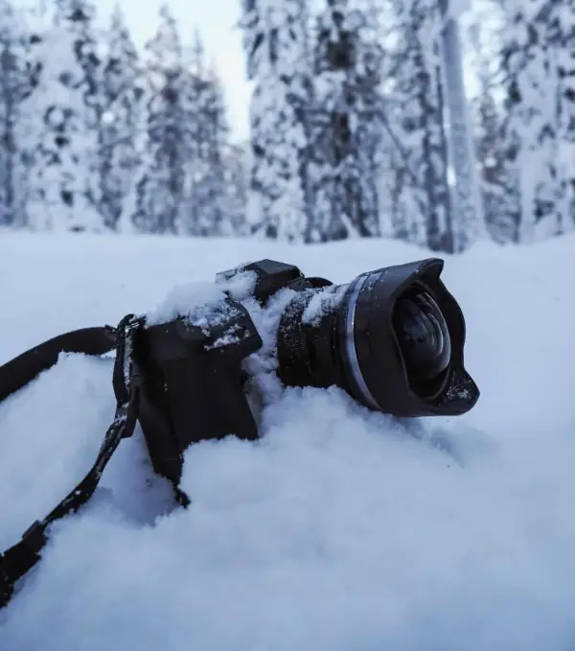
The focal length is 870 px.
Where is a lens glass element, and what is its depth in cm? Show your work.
Pixel: (422, 336)
Edges: (412, 288), (430, 381)
Apparent size = sqrt((430 - 412)^2 + (381 - 288)^2) = 95 px
True size: about 4.7 cm
Depth = focal length * true size / apparent size = 870 * 4.7 / 95 = 43.0 cm
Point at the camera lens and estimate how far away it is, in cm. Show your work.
Pixel: (381, 341)
Edges: (278, 328), (462, 353)
Apparent size = sqrt((462 - 278)^2 + (353 - 328)^2) = 186 px
True size: about 9.1 cm
Depth = focal length * true size / apparent size = 870 * 9.1 / 186 = 42.6 cm
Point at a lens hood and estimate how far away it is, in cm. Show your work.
Pixel: (385, 350)
Edges: (374, 271), (425, 415)
Apparent size = sqrt((425 - 374)^2 + (415 - 271)^2) = 153 px
True size: about 7.3 cm
Depth = focal length * true size / apparent size = 870 * 7.3 / 153 = 41.5 cm
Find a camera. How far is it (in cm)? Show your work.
Pixel: (306, 350)
Edges: (133, 379), (464, 321)
Apparent size = sqrt((464 - 133)^2 + (379 - 321)^2) = 336 px
True size: about 16.4 cm
Depth = focal length * true size / apparent size = 870 * 16.4 / 336 = 42.5 cm
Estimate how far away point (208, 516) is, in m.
0.39
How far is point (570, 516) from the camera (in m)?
0.40
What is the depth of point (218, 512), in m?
0.39
